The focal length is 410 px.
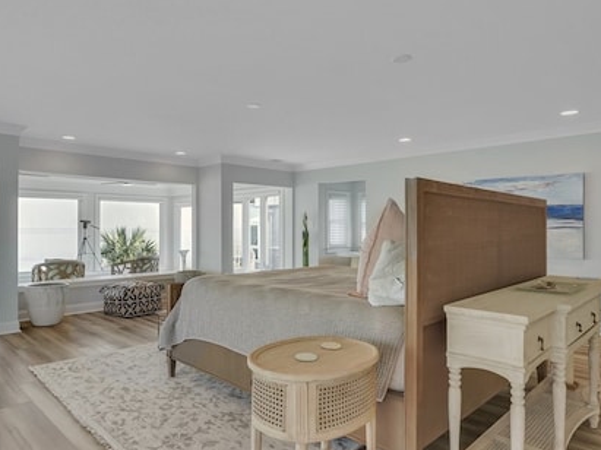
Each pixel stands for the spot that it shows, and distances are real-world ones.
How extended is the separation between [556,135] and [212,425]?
488cm

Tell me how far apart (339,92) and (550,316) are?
2337mm

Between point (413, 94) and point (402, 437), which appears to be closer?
point (402, 437)

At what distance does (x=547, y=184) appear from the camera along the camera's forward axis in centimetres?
511

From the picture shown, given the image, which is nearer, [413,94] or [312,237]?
[413,94]

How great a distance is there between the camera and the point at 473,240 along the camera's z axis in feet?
7.54

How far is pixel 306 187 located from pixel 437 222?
581 centimetres

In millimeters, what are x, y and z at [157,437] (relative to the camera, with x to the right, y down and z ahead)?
(-833, 1229, 2290)

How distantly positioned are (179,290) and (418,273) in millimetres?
2283

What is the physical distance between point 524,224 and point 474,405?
1278mm

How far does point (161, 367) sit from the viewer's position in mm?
3466

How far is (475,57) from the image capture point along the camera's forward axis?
2.92 meters

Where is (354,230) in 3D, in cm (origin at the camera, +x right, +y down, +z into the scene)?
(105, 11, 846)

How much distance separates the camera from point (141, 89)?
336cm

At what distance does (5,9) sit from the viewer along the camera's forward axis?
6.79 feet

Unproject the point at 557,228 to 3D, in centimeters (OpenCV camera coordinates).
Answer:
(294, 5, 505)

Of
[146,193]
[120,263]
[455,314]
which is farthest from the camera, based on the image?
[146,193]

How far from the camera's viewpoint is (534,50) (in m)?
2.84

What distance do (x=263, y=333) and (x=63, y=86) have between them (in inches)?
102

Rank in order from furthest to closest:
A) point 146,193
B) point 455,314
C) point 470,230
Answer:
point 146,193
point 470,230
point 455,314

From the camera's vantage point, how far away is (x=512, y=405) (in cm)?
178

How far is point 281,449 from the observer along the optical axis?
88.7 inches

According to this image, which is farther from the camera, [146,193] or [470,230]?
[146,193]
